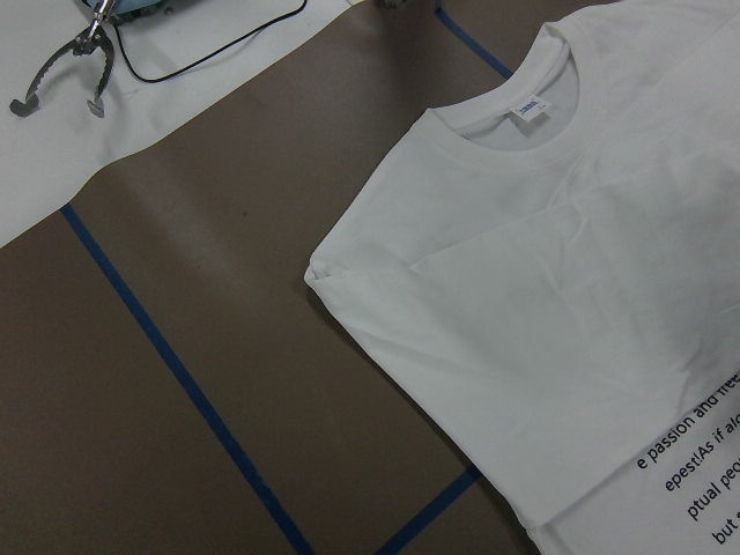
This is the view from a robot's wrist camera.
camera to the point at (456, 335) distance pls
(A) 425 millimetres
(B) 208 millimetres
Answer: (A)
I want to know how far the point at (614, 301) is from the camera.
(A) 423 millimetres
(B) 908 millimetres
Answer: (A)
distance from camera to the point at (507, 413)?
(A) 400 millimetres
(B) 269 millimetres
Answer: (A)
Which object lies further away from the lens, the point at (570, 380) or the point at (109, 165)?
(A) the point at (570, 380)
(B) the point at (109, 165)
Answer: (B)
Compute the depth of the point at (379, 152) in camera coordinates.
(A) 754 millimetres
(B) 1162 millimetres
(C) 489 millimetres
(D) 1790 millimetres
Answer: (C)
Quick one: depth of the point at (463, 320)?
(A) 737 millimetres
(B) 1265 millimetres
(C) 429 millimetres
Answer: (C)
Tell me the distance between the point at (456, 335) and the point at (463, 320). I need it in millimeters.
Answer: 14 millimetres
